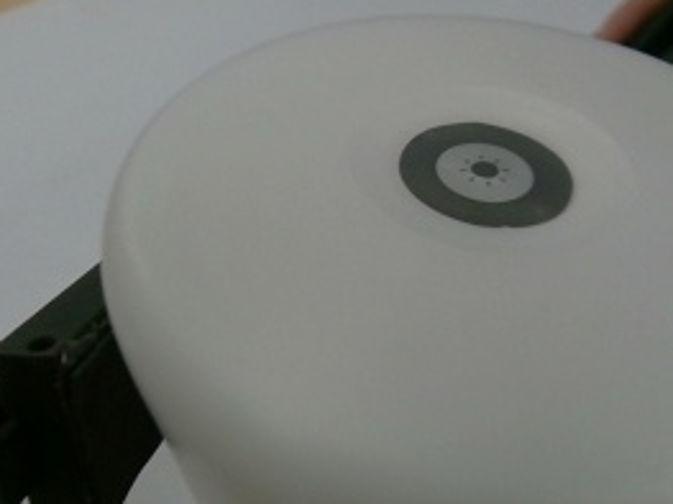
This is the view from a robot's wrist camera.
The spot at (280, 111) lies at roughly 7.5 cm from the camera.
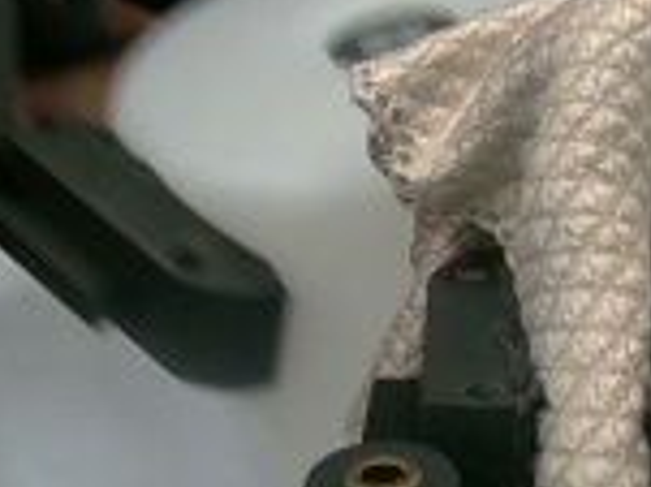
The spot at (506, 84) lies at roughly 8.9 cm from the camera.
